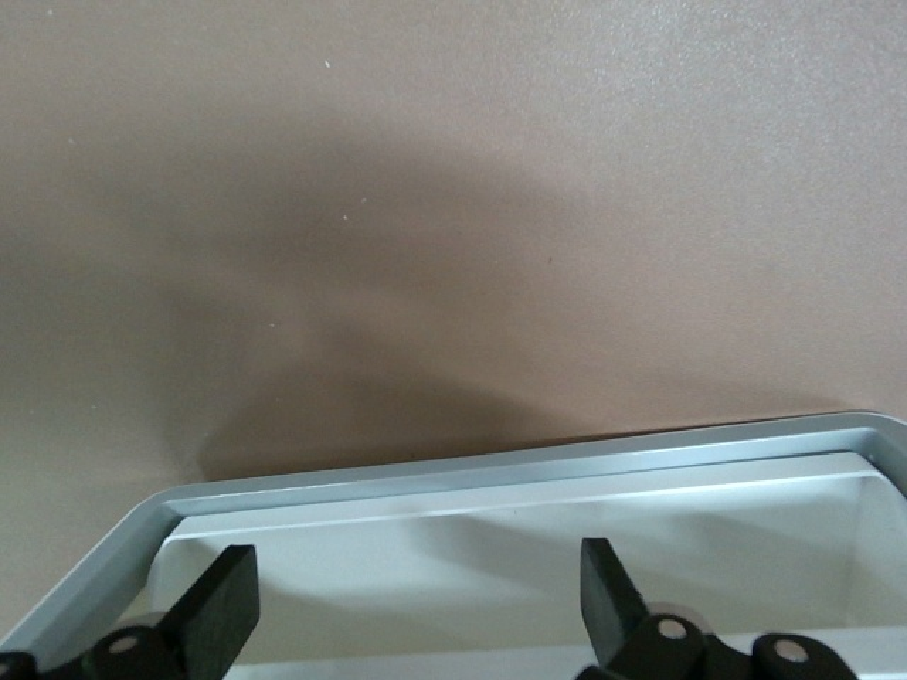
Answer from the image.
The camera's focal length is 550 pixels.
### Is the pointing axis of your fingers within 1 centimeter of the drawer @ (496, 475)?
No.

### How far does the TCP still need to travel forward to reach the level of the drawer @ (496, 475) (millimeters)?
About 35 millimeters along the axis.

